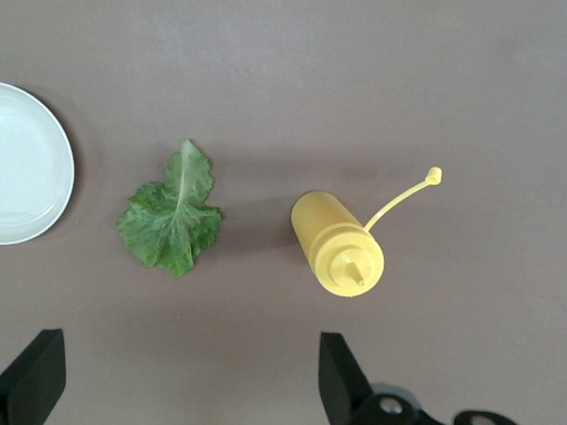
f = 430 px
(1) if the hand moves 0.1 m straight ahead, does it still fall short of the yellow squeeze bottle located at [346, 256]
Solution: Yes
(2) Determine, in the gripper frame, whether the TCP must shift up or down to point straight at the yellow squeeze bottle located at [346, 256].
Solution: The gripper should go down.
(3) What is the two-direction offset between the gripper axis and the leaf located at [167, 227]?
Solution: It's 0.057 m left and 0.035 m down.
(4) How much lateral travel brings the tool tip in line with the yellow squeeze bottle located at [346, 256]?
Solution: Something like 0.117 m right.
